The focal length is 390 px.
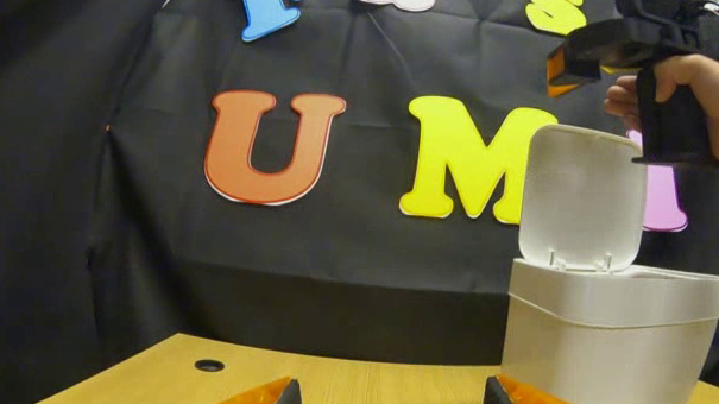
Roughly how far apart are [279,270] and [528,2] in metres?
0.995

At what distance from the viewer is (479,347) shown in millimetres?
665

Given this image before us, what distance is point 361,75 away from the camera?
828 mm

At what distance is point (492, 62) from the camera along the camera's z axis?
0.808 metres

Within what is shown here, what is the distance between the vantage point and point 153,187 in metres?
0.794

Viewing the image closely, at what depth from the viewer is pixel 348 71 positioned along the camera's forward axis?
835 millimetres

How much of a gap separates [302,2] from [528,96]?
0.661m

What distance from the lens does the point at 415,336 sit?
2.237 ft

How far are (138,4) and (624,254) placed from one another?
1300 mm

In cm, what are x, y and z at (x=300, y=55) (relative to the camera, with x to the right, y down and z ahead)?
(-15.2, -40.8, 86.3)

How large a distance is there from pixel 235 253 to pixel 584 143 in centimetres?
66.2

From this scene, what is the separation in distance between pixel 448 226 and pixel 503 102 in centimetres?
34.3

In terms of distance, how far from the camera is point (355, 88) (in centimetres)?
82.2

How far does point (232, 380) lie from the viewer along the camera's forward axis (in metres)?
0.503

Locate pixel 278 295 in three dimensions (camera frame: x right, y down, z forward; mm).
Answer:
(-164, 207, 723)

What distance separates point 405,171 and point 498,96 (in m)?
0.293

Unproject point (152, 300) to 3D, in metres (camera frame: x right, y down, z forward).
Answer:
(-0.489, 0.246, 0.767)

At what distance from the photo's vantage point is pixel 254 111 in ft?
2.720
